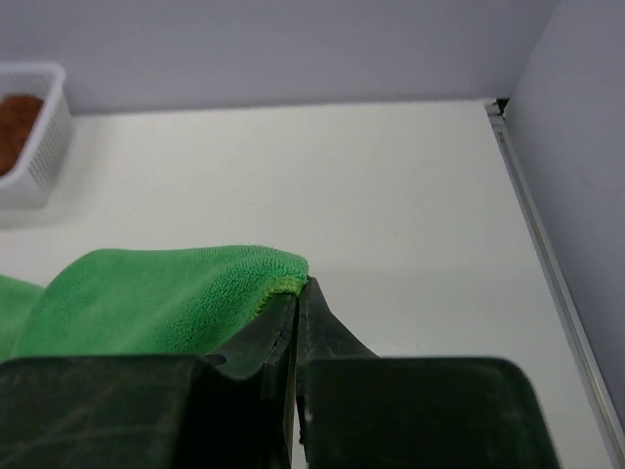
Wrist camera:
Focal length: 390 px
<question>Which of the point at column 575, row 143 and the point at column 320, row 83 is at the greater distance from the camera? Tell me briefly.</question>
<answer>The point at column 320, row 83.</answer>
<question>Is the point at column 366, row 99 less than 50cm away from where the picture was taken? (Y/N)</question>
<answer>N</answer>
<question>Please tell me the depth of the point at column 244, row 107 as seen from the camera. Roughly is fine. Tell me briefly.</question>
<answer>It's about 74cm away.</answer>
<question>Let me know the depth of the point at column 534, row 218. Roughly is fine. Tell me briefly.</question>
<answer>The point at column 534, row 218 sits about 60cm away.</answer>
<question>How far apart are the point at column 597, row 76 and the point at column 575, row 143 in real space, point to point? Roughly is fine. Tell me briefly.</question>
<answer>That's roughly 9cm.</answer>
